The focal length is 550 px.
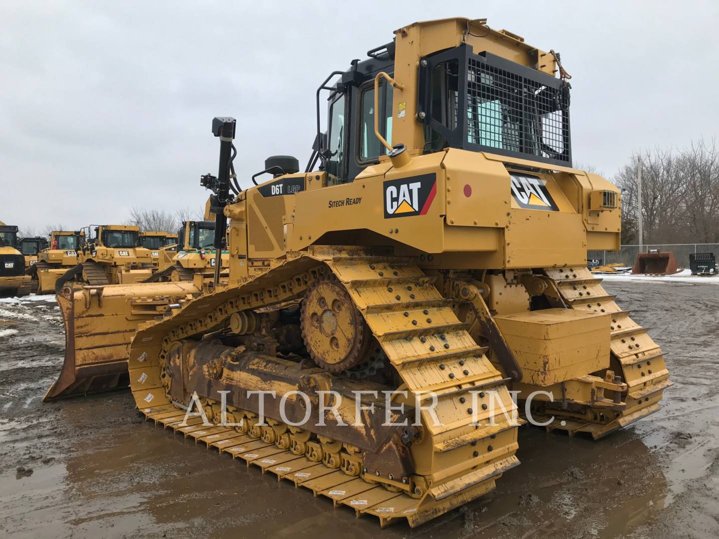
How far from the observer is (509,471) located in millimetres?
4188

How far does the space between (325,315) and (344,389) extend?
560 mm

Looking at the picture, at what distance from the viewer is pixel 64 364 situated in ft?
21.3

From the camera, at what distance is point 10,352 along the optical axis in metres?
9.55

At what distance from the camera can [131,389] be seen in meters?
6.13

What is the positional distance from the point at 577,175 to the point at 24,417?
19.8 feet

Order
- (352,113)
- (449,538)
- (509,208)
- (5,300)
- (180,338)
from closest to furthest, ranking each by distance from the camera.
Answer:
(449,538) < (509,208) < (352,113) < (180,338) < (5,300)

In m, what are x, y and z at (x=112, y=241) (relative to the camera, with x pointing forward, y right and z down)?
(22.44, -10.14, -1.16)

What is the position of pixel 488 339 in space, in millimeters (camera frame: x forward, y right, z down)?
(4020, 948, 515)

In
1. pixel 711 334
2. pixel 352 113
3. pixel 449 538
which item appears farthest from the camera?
pixel 711 334

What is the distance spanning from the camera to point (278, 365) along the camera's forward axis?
15.3 feet

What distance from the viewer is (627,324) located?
16.9ft

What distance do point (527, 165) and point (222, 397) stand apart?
3445 mm

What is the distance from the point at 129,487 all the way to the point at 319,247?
2.27 m

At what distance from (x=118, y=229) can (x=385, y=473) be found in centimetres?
2170

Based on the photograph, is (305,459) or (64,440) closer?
(305,459)

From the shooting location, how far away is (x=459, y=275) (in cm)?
427

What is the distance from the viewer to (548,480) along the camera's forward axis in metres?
4.04

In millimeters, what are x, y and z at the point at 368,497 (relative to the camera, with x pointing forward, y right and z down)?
(3500, 56, 1460)

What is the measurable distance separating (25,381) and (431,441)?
256 inches

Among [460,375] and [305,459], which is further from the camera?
[305,459]

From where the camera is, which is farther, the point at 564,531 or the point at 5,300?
the point at 5,300

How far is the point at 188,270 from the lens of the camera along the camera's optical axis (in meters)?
15.2
